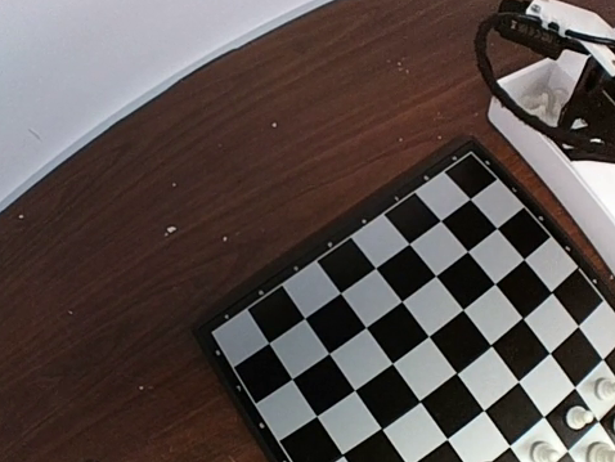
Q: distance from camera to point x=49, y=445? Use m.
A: 0.308
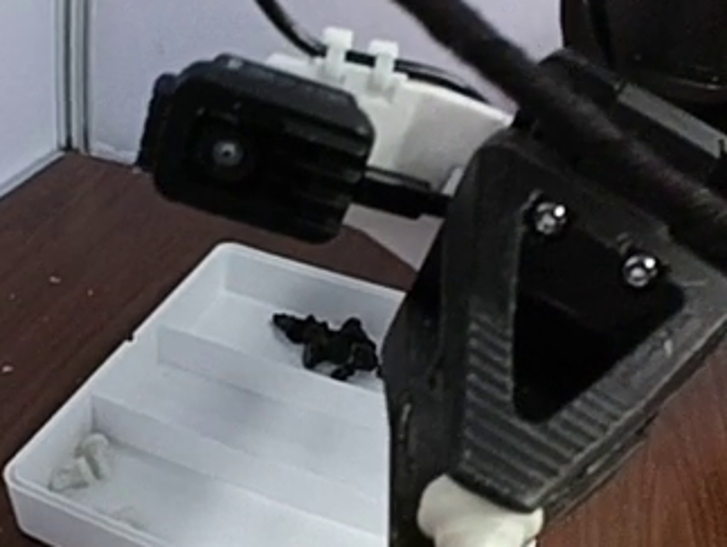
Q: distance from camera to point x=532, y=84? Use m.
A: 0.128
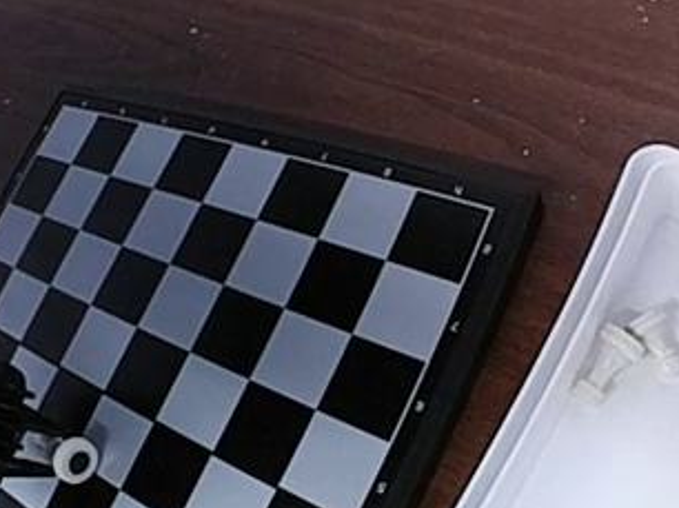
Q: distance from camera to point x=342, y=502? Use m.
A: 0.258
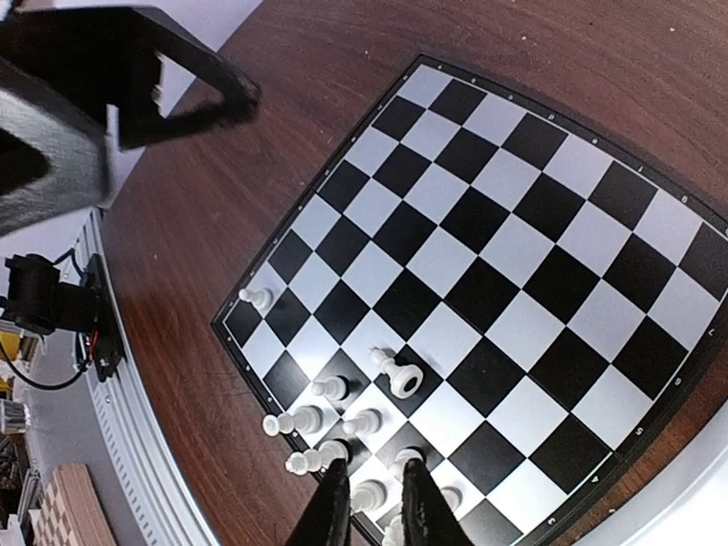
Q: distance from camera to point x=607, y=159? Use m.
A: 0.187
